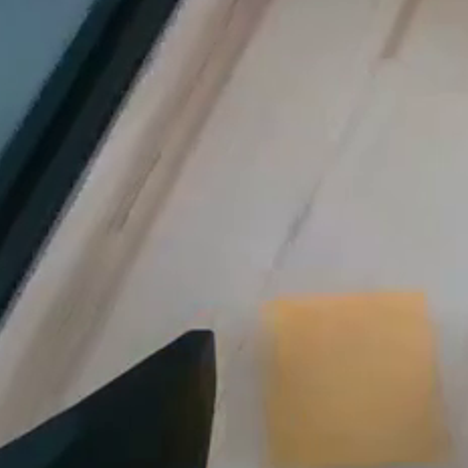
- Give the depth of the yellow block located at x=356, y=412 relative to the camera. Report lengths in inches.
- 6in
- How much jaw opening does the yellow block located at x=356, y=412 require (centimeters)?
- 4cm
